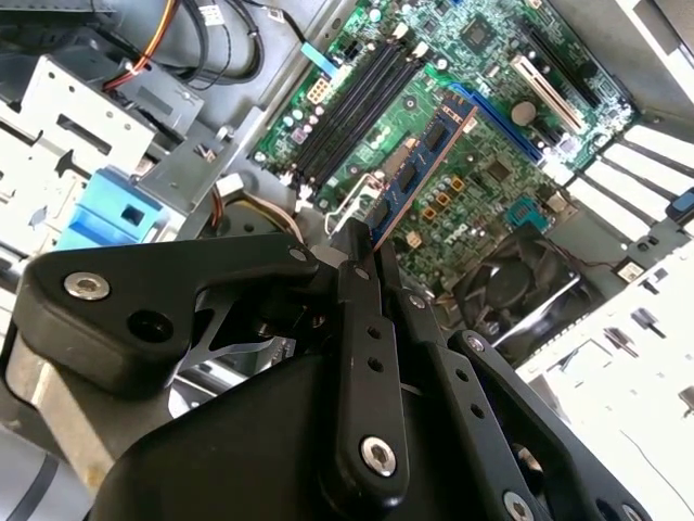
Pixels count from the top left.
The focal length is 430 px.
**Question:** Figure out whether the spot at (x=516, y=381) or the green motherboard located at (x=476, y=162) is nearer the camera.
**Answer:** spot at (x=516, y=381)

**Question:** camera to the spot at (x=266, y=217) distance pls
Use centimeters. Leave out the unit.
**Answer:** 41.7

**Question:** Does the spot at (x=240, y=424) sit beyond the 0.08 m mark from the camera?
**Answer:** No.

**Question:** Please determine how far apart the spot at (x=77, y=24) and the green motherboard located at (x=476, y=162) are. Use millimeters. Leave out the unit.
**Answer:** 323

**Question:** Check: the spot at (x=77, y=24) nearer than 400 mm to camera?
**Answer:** Yes.

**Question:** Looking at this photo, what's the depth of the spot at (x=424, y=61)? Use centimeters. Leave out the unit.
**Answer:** 34.4

